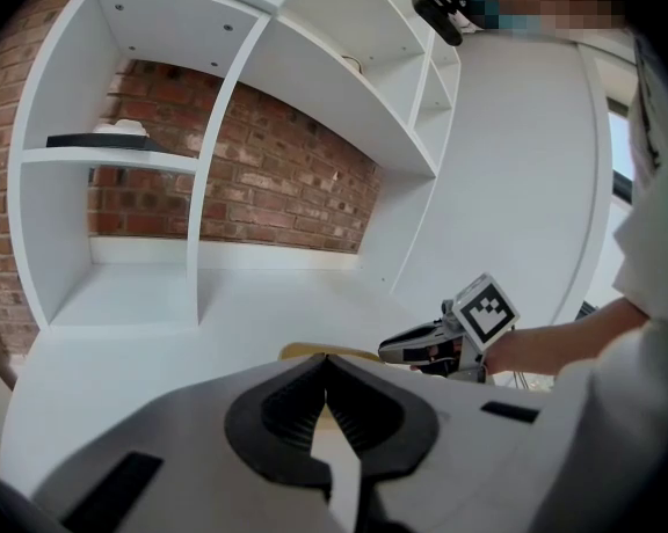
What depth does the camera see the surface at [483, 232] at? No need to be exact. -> 52 centimeters from the camera.
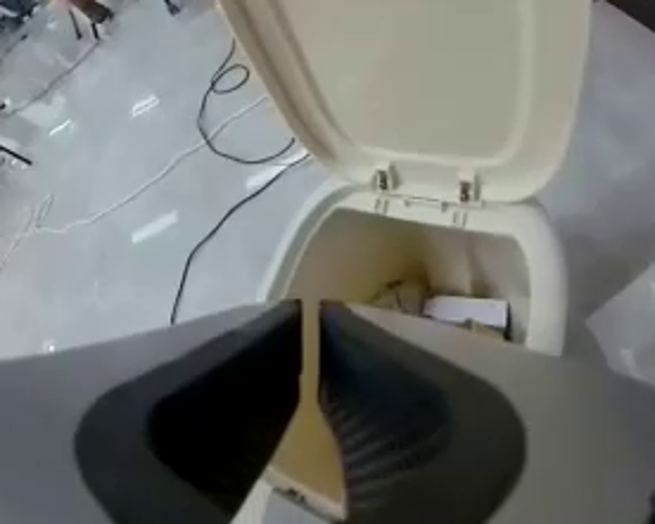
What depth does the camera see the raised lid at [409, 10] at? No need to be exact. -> 14 centimeters from the camera.
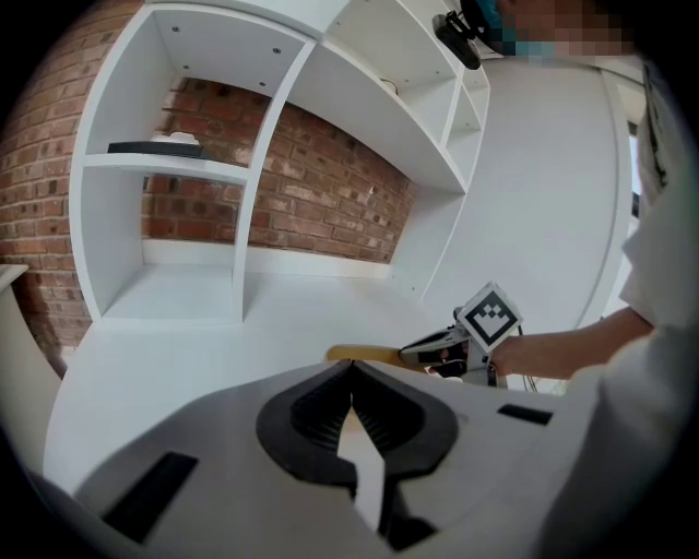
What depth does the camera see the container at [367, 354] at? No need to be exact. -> 26 centimeters from the camera.
